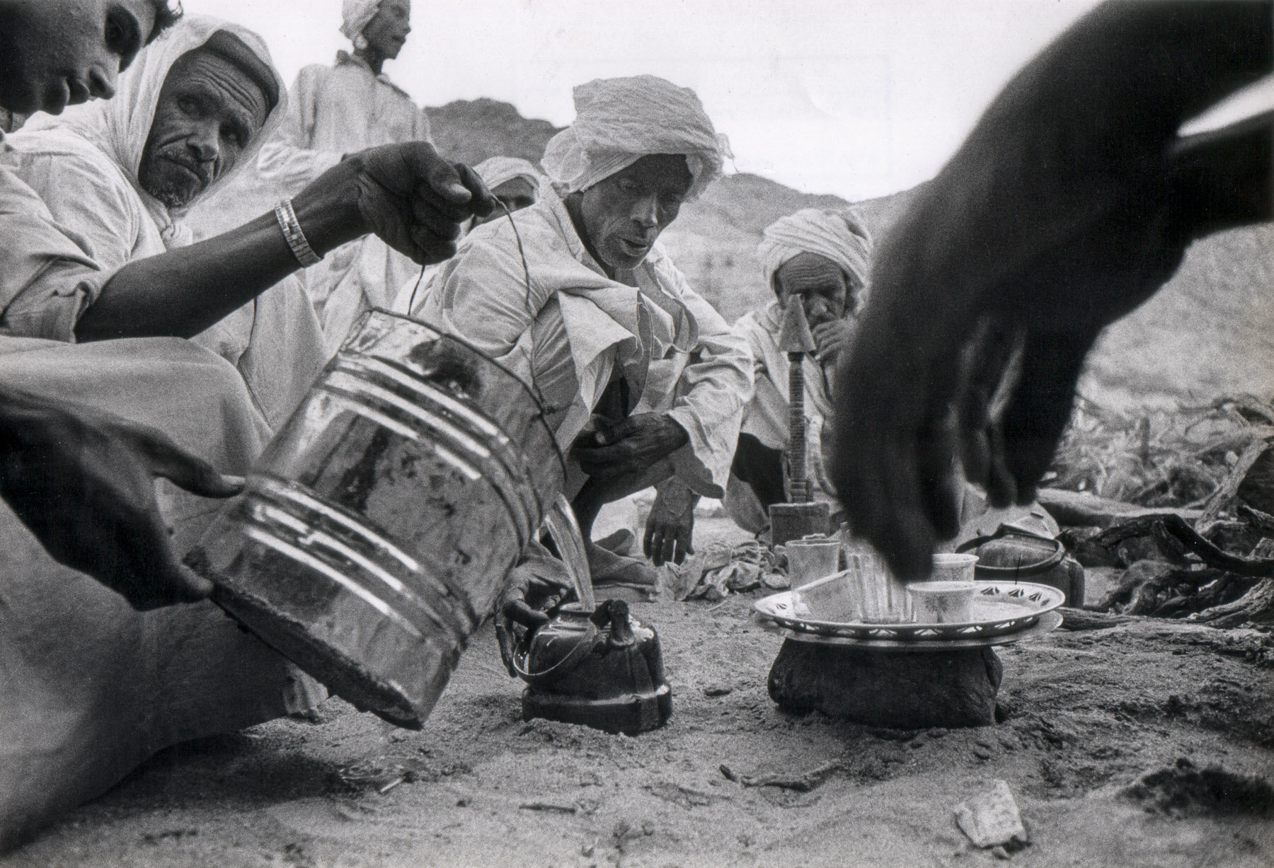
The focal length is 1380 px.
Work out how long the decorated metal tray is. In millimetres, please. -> 286
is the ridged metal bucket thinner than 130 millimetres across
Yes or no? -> No.
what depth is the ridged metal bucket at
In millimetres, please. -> 1052
